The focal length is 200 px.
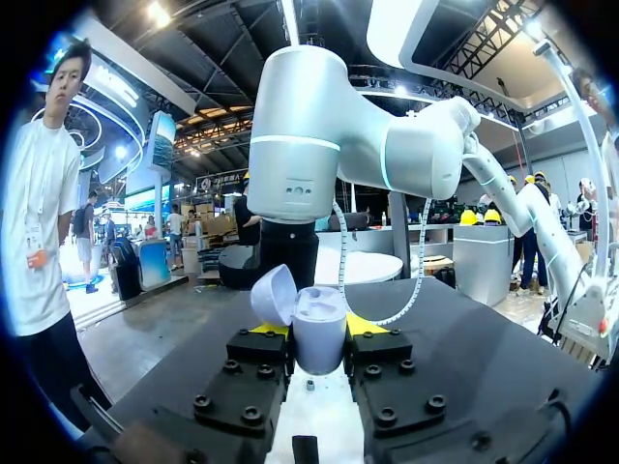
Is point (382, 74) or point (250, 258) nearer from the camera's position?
point (250, 258)

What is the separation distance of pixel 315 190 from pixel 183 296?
2990 millimetres

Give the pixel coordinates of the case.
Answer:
(319, 328)

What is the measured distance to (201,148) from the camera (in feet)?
16.796

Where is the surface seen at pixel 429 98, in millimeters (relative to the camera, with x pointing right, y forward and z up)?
(1968, 2587, 2457)

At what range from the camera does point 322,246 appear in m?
1.413

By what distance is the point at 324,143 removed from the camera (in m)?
0.172

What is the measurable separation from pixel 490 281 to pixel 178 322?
3.076m

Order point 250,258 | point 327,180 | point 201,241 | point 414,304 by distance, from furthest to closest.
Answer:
point 201,241 → point 414,304 → point 250,258 → point 327,180

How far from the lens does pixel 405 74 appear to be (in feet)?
8.035

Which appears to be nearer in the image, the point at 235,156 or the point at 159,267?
the point at 159,267

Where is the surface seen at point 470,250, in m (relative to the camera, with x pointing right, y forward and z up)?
(1.569, 1.680, -0.147)

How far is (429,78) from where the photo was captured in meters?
2.477

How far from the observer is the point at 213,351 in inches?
11.04

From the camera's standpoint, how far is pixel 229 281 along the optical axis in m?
0.205

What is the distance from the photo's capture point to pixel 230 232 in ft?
9.570

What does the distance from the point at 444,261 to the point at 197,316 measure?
288.2cm

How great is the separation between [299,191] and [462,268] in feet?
7.727
